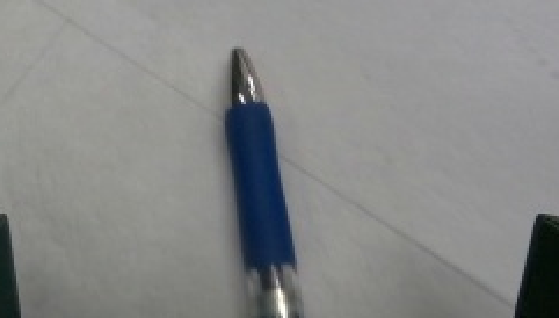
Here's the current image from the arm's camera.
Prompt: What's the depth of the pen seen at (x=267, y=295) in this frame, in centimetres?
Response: About 11.7 cm.

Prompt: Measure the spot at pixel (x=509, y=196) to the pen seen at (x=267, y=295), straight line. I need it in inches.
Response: About 2.5 in.

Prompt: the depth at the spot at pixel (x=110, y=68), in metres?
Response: About 0.133 m.

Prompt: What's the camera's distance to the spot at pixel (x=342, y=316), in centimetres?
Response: About 11.9 cm.

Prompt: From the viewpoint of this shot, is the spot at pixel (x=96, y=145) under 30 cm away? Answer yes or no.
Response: Yes.

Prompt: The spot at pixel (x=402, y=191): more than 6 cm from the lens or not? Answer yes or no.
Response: Yes.

